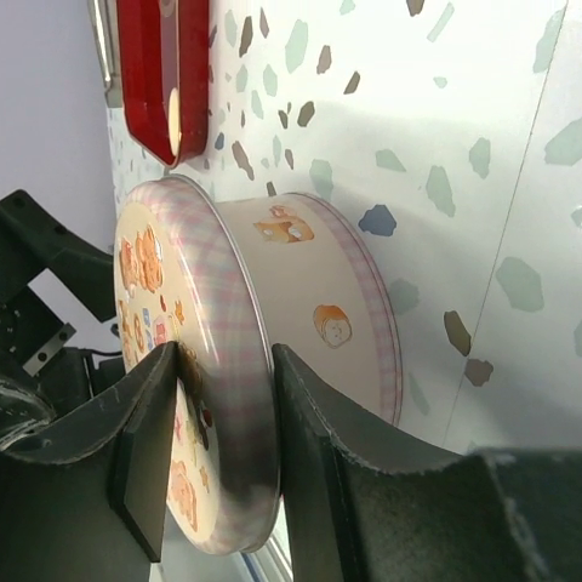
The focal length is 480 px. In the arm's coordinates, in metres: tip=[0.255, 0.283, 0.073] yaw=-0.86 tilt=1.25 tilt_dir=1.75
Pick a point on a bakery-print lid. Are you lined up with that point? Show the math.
Bakery-print lid: at (183, 287)
Going straight down, the gripper lands at: (330, 335)
Gap right in the picture ~ 0.003 m
Gap up in the picture ~ 0.026 m
Picture right, in the arm's axes = (cos(yaw), sin(yaw)) = (cos(-0.86), sin(-0.86)) = (0.652, -0.758)
Picture up, in the arm's axes = (-sin(yaw), cos(yaw)) = (0.758, 0.652)
Move = gap right * picture right + gap up * picture up = 0.003 * (0.652, -0.758) + 0.026 * (0.758, 0.652) = (0.022, 0.015) m
Target = tip + move = (0.255, 0.283) + (0.022, 0.015) = (0.277, 0.298) m
Distance to move = sqrt(0.022**2 + 0.015**2) = 0.027 m
Lined up (within 0.02 m)? 0.027 >= 0.02, so no
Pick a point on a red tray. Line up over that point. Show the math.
Red tray: at (164, 33)
Going straight down, the gripper lands at: (330, 335)
Gap right in the picture ~ -0.278 m
Gap up in the picture ~ 0.127 m
Picture right, in the arm's axes = (cos(yaw), sin(yaw)) = (cos(-0.86), sin(-0.86)) = (0.652, -0.758)
Picture up, in the arm's axes = (-sin(yaw), cos(yaw)) = (0.758, 0.652)
Move = gap right * picture right + gap up * picture up = -0.278 * (0.652, -0.758) + 0.127 * (0.758, 0.652) = (-0.085, 0.294) m
Target = tip + move = (0.255, 0.283) + (-0.085, 0.294) = (0.170, 0.577) m
Distance to move = sqrt((-0.085)**2 + 0.294**2) = 0.306 m
Lined up already (within 0.02 m)? 0.306 >= 0.02, so no
